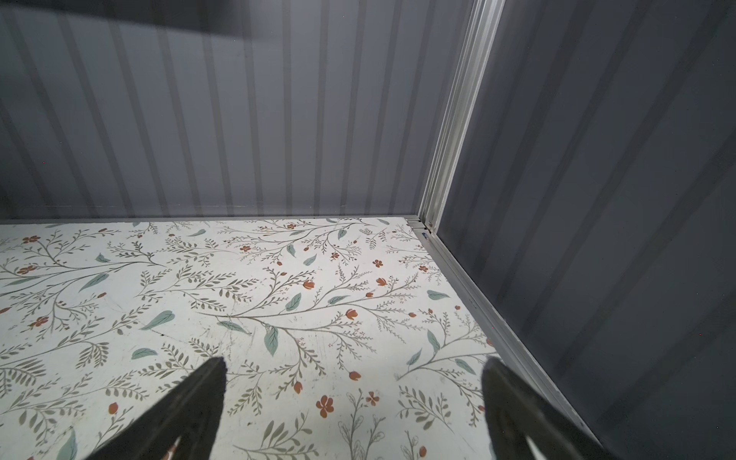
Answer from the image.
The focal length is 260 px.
Question: is there a metal frame rail here
(Y/N)
Answer: Y.

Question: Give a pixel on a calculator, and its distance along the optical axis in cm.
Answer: I don't see the calculator anywhere in the frame.

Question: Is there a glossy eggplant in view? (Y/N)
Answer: N.

